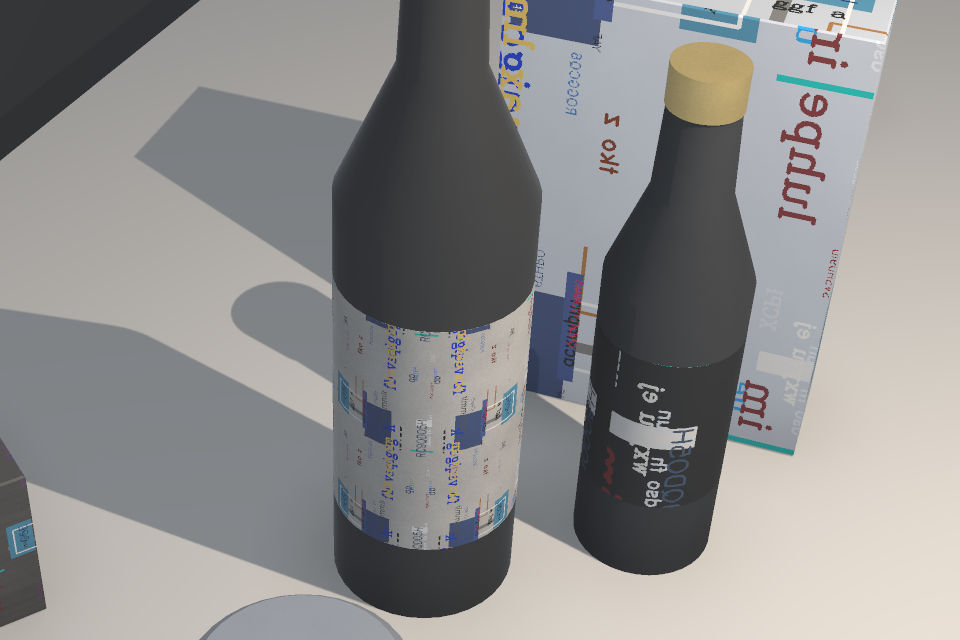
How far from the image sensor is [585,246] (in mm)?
743

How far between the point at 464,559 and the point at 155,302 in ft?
0.842

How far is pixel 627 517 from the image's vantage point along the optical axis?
2.276ft

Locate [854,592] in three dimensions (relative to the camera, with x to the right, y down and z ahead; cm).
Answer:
(15.9, 11.6, 71.0)

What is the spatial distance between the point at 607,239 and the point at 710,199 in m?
0.129

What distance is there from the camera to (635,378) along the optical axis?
0.650 m

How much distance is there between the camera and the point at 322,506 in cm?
73.5

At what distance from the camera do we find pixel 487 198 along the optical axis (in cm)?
57.3

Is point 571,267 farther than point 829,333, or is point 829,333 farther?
point 829,333

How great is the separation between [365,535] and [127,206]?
31.9 cm

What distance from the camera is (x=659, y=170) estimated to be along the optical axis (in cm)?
61.4

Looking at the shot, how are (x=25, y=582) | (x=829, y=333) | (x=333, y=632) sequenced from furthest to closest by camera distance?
(x=829, y=333) → (x=25, y=582) → (x=333, y=632)

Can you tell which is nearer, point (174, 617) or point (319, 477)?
point (174, 617)

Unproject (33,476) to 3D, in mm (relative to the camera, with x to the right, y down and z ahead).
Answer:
(-198, 69, 740)

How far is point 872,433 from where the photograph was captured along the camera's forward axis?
79.2 centimetres

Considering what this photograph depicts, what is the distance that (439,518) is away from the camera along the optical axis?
2.138 feet

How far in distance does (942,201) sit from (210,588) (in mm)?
492

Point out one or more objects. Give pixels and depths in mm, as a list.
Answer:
- bottle [670, 331]: 631 mm
